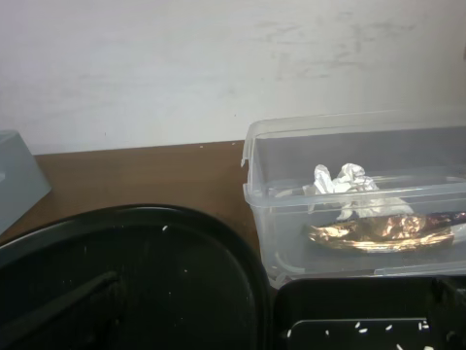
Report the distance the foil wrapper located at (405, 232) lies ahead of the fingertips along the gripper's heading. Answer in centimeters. 19.9 centimeters
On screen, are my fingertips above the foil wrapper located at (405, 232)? Nope
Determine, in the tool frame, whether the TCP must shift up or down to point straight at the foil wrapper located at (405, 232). Down
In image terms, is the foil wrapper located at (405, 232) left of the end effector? Nope
